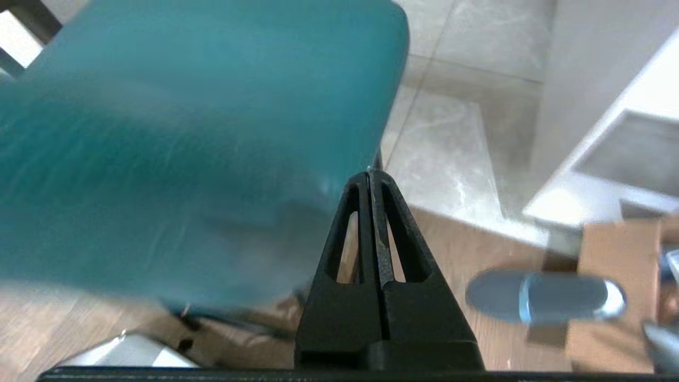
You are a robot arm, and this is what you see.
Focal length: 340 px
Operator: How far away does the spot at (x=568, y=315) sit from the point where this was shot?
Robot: It's about 62.4 centimeters away.
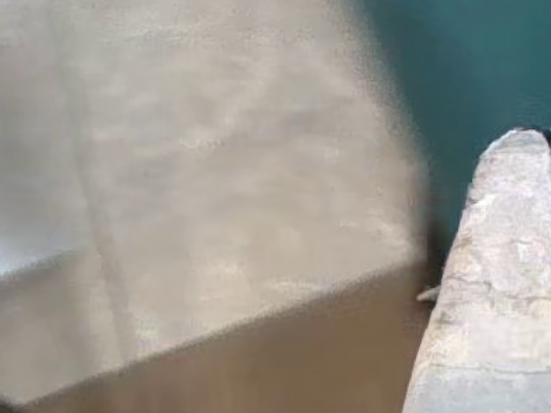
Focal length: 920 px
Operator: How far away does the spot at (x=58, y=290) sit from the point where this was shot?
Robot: It's about 100.5 centimeters away.
